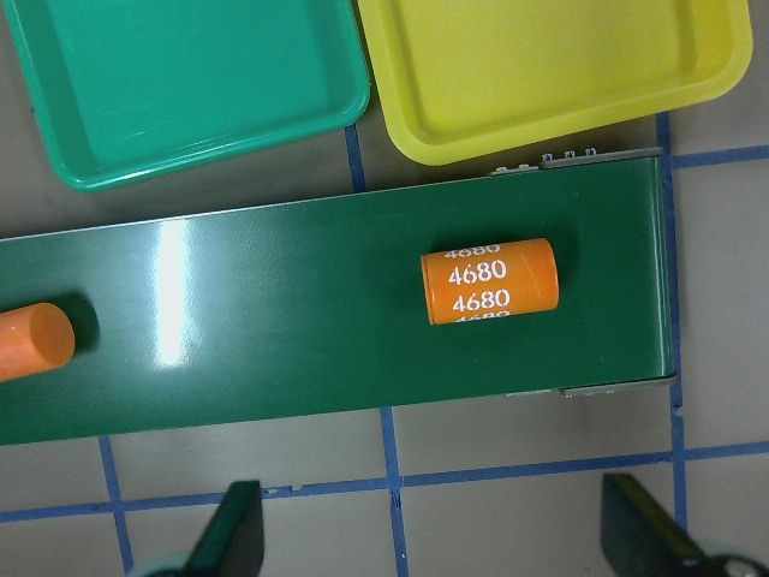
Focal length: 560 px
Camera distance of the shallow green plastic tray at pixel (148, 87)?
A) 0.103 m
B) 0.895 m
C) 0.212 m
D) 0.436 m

D

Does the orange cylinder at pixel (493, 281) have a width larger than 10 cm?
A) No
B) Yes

A

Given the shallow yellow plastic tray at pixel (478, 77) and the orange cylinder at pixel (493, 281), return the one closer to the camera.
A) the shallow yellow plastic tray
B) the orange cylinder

B

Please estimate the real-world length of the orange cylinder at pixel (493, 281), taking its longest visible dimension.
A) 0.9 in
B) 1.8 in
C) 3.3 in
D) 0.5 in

C

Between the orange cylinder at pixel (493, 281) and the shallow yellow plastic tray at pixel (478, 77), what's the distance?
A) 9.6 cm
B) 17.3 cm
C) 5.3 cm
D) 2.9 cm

B

